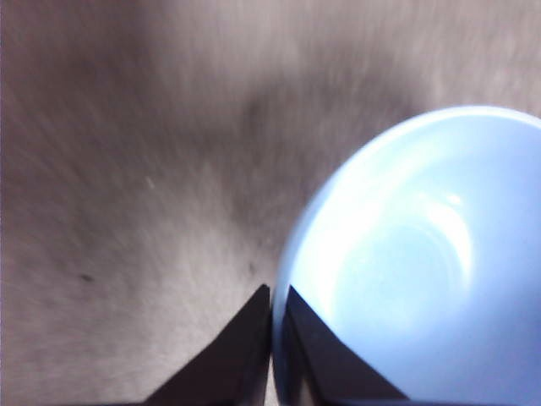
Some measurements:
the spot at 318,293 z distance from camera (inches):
6.0
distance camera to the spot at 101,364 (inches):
6.4
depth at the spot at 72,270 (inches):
6.2
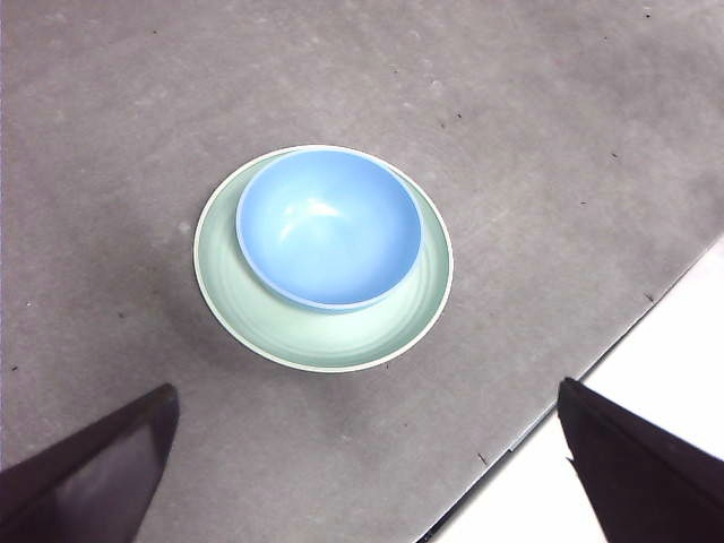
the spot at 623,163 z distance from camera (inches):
20.7
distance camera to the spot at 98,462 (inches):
3.6
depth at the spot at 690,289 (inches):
18.4
